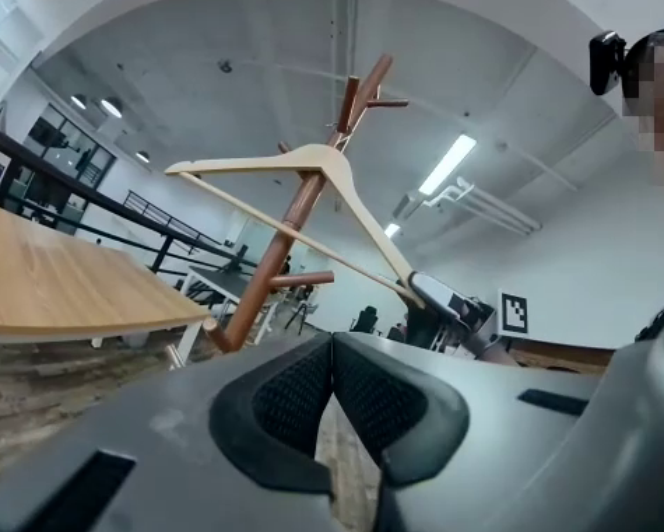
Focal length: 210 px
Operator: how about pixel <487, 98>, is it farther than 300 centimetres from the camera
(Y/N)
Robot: N
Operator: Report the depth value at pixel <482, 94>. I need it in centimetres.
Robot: around 138.9 centimetres
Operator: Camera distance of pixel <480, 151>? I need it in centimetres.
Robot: around 197.9 centimetres
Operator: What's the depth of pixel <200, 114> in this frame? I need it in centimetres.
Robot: around 348.0 centimetres
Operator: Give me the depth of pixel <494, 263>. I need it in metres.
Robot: around 2.776 metres
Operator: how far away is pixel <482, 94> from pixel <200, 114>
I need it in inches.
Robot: around 205.9 inches
